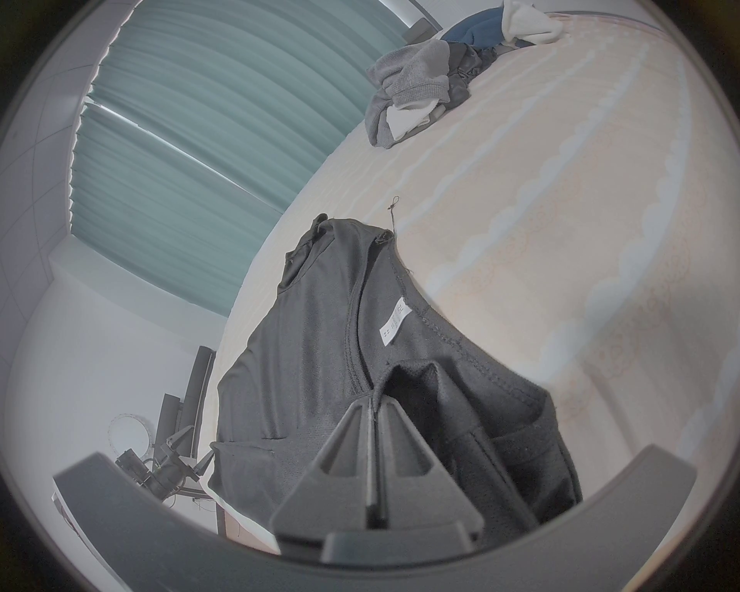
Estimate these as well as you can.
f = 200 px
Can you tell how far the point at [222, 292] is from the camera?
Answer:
approximately 1996 mm
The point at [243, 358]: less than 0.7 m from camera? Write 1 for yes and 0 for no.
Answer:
1
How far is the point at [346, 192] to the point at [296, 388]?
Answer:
approximately 345 mm
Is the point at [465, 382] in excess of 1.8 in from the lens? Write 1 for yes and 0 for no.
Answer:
1
